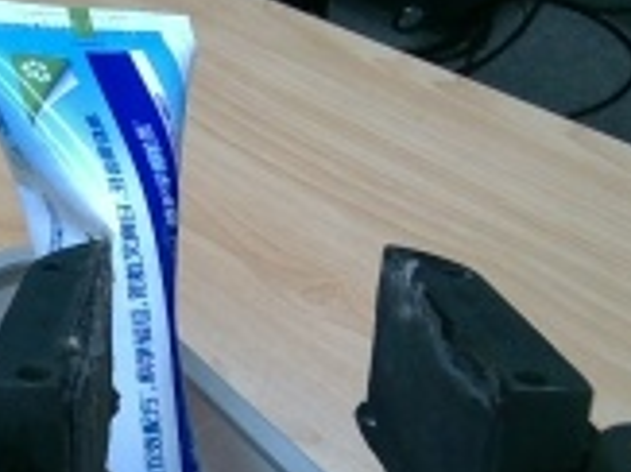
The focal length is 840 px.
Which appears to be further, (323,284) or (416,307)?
(323,284)

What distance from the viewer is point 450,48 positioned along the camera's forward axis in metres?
1.688

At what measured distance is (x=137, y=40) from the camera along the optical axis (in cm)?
18.5

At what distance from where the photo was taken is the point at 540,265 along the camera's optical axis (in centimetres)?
38.0

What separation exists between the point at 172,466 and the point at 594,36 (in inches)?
68.35

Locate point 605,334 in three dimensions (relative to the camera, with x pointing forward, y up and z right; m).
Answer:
(0.354, -0.040, 0.113)

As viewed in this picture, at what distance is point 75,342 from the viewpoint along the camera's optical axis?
8.0 cm

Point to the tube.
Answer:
[125,268]

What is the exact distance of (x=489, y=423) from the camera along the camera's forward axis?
0.254 ft

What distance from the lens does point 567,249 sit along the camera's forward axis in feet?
1.273

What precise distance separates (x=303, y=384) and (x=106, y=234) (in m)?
0.183

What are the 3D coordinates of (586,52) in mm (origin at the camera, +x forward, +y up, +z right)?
(1705, 342, 497)

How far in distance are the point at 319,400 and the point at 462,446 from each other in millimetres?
245

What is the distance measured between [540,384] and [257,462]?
11.3 centimetres

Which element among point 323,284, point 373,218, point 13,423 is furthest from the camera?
point 373,218

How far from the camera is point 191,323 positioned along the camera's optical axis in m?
0.347

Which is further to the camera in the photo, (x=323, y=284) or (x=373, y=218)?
(x=373, y=218)

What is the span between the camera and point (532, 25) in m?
1.770
